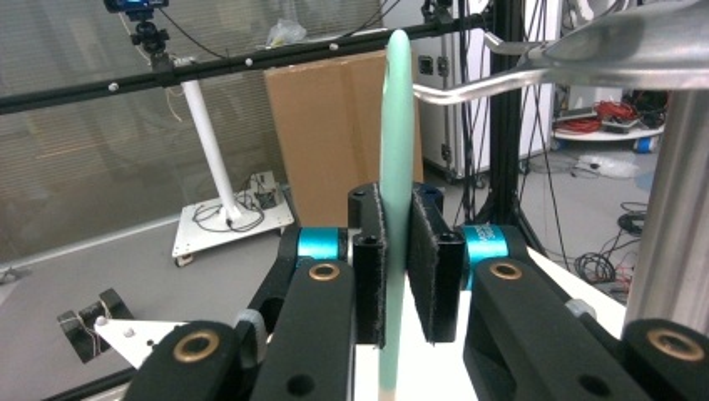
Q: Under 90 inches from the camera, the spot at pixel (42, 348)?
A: yes
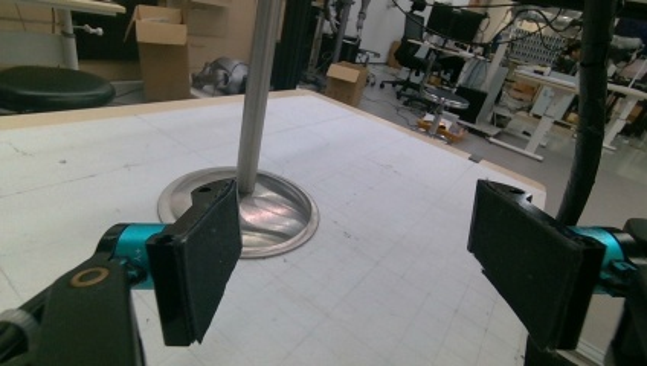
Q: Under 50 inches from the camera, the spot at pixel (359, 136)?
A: yes
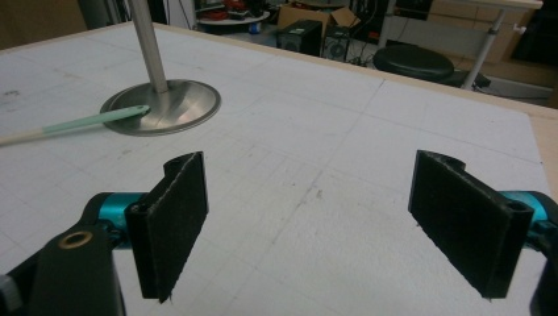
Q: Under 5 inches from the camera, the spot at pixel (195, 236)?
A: yes
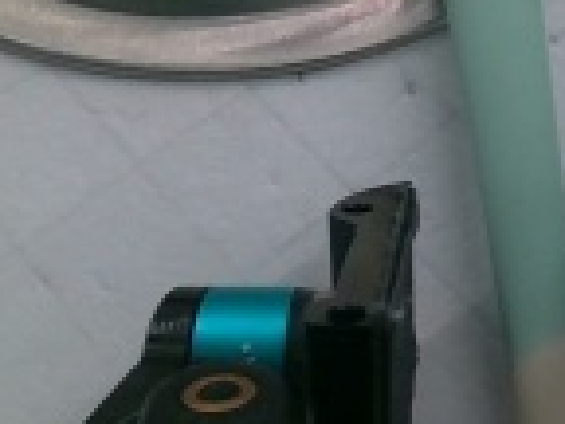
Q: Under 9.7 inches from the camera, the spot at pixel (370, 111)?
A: yes
